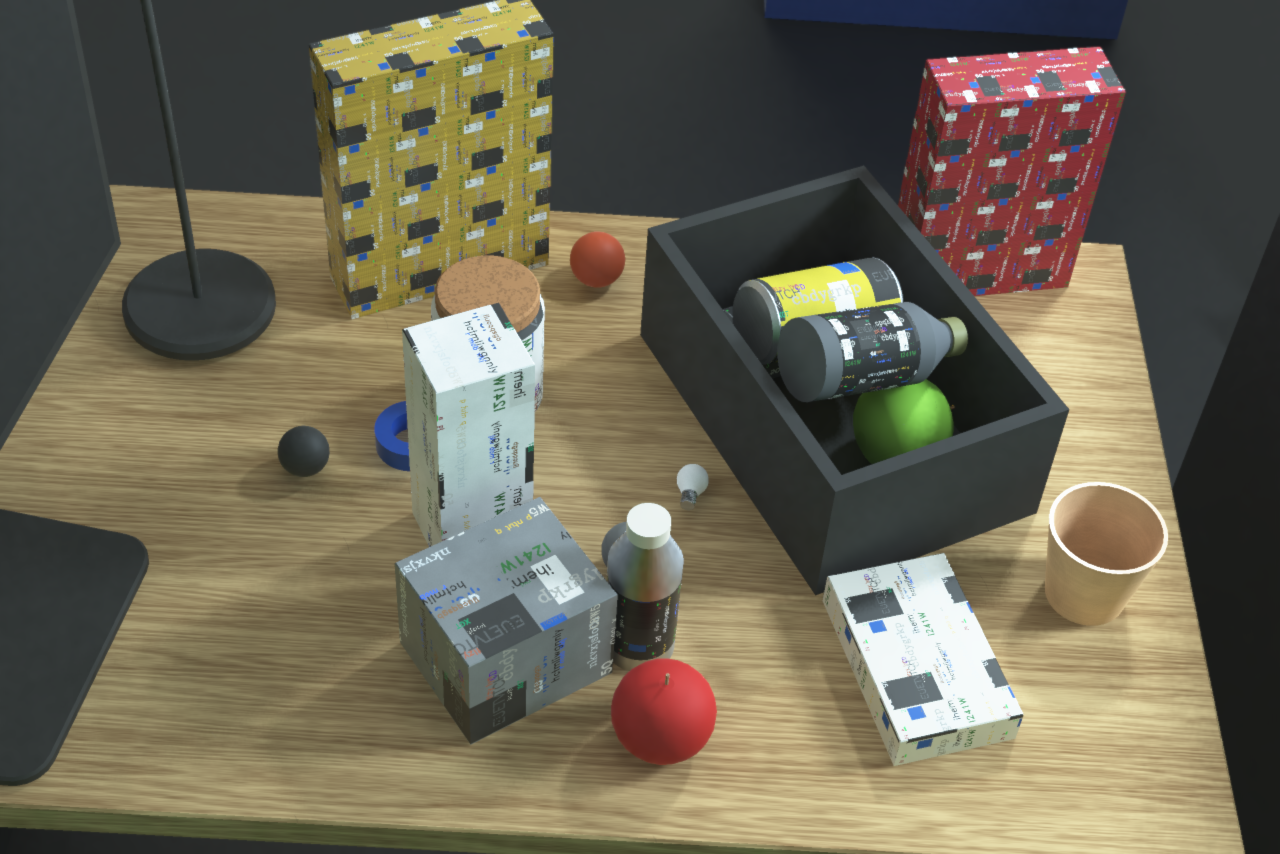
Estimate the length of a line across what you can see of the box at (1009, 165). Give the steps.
Physical size ≈ 16.1 cm
Edge pixels: (909, 146), (1098, 183)
Size in pixels = √((1098 − 909)² + (183 − 146)²) = 193 px
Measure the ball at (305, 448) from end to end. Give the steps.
Physical size ≈ 3.9 cm
Edge pixels: (285, 469), (321, 433)
Size in pixels = √((321 − 285)² + (469 − 433)²) = 51 px
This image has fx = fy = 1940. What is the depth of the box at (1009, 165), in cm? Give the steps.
Distance from the camera = focal length × physical size ÷ size in pixels = 1940 × 16.1 ÷ 193 = 161.8 cm
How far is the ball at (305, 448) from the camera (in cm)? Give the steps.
Distance from the camera = focal length × physical size ÷ size in pixels = 1940 × 3.9 ÷ 51 = 148.4 cm
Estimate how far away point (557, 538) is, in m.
1.355
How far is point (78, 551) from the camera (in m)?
1.432
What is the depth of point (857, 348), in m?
1.418
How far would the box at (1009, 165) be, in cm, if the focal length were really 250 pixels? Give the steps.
Distance from the camera = focal length × physical size ÷ size in pixels = 250 × 16.1 ÷ 193 = 20.9 cm
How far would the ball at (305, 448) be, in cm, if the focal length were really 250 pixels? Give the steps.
Distance from the camera = focal length × physical size ÷ size in pixels = 250 × 3.9 ÷ 51 = 19.1 cm
